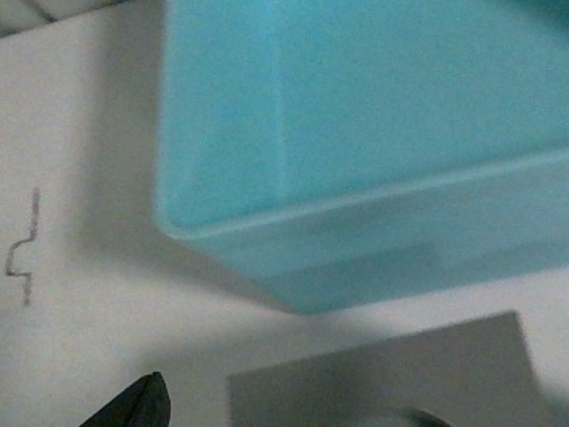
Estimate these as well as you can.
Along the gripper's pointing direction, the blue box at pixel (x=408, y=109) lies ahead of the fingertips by 23.3 cm.
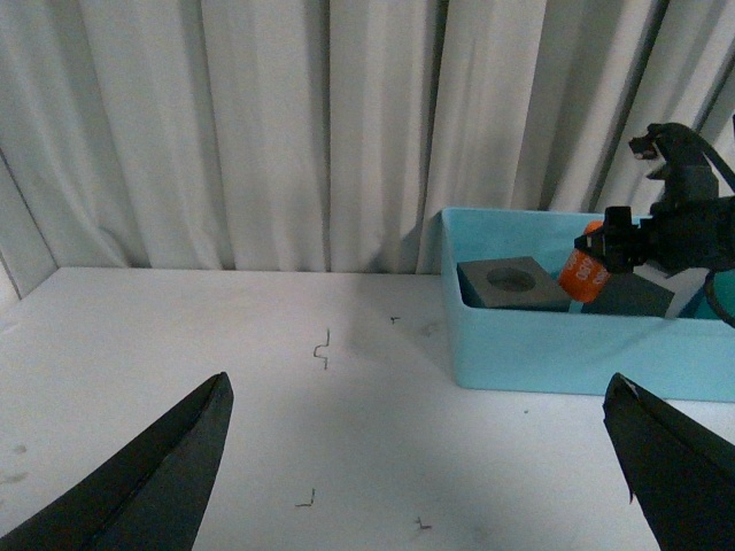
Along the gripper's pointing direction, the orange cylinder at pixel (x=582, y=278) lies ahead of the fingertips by 32.8 cm.
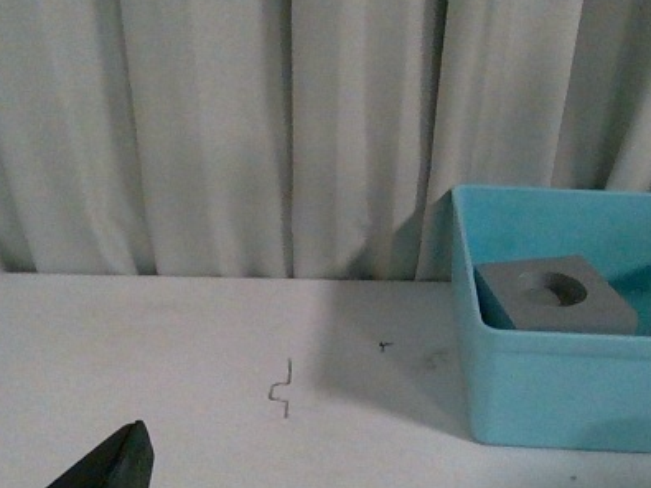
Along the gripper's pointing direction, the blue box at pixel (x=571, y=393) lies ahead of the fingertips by 25.3 cm.
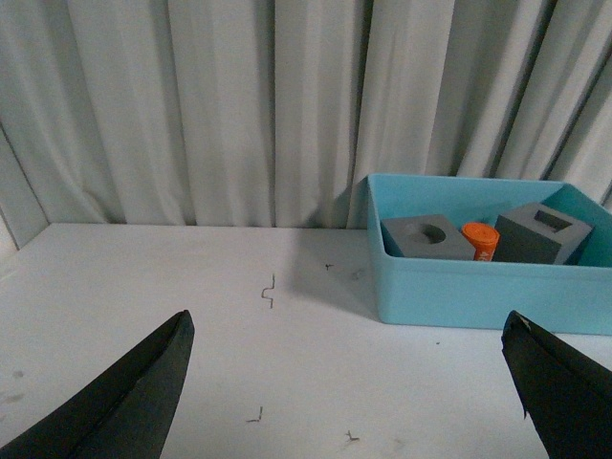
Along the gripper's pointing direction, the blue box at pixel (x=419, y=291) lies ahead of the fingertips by 25.5 cm.
